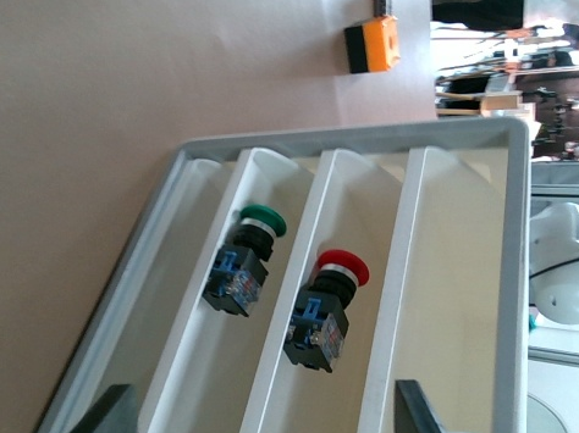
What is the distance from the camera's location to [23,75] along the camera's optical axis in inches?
11.99

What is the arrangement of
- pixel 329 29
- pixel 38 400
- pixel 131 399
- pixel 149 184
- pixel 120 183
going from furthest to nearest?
pixel 329 29 > pixel 149 184 > pixel 120 183 > pixel 38 400 > pixel 131 399

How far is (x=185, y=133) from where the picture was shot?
0.45m

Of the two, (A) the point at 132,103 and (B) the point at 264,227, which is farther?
(A) the point at 132,103

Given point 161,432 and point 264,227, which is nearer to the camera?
point 161,432

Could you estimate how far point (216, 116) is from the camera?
48.8 cm

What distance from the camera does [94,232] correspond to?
361mm

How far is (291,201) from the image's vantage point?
0.39 m

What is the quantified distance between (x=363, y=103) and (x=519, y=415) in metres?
0.72

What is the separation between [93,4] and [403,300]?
0.30 m

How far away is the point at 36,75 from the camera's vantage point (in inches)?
12.28

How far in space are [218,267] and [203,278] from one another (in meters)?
0.01

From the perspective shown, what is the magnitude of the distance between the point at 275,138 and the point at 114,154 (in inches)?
5.03

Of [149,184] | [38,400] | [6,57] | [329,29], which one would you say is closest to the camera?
[6,57]

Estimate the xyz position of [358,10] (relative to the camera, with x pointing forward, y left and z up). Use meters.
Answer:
(0.833, -0.122, 0.365)

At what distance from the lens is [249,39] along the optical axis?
534mm

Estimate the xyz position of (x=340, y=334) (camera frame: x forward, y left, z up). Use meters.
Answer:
(0.316, -0.034, -0.079)

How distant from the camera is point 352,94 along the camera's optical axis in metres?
0.83

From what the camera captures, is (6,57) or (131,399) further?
(6,57)

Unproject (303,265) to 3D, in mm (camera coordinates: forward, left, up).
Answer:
(319, -10, -33)

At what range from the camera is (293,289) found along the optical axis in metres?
0.31

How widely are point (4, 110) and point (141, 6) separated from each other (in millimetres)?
153

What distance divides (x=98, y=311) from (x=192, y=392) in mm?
100
